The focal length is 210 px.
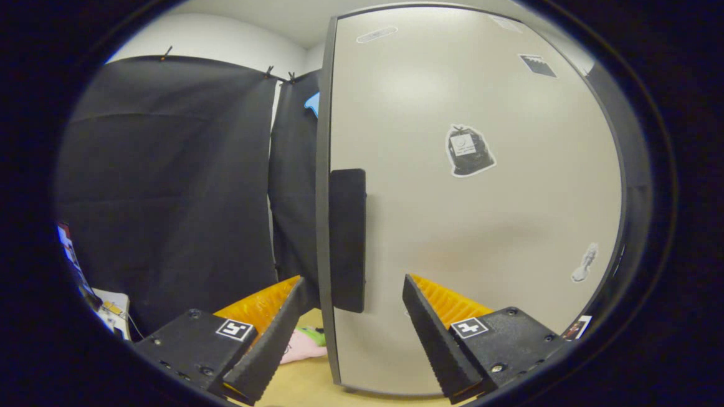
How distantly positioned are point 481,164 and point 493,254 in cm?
8.5

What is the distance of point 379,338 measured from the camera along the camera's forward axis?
7.10 inches

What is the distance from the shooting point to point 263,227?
0.88 meters

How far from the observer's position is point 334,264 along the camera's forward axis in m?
0.17

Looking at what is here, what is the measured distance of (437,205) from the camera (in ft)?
0.51

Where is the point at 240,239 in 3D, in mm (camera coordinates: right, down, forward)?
(-549, 186, 766)

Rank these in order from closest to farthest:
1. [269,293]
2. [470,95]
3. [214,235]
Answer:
[269,293]
[470,95]
[214,235]

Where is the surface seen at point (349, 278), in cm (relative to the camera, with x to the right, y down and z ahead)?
(-1.0, 7.5, 16.2)

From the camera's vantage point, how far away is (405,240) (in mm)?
167

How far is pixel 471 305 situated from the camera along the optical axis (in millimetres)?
84

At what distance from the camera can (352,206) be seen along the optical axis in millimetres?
160

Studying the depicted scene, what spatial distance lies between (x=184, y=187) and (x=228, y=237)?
0.36 metres

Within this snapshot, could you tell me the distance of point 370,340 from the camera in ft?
0.61

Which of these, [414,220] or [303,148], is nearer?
[414,220]

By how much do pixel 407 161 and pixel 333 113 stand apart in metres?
0.10

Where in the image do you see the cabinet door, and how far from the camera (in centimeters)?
[479,209], 14.1 centimeters

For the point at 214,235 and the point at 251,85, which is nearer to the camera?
the point at 214,235

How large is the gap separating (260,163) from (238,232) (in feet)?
1.32
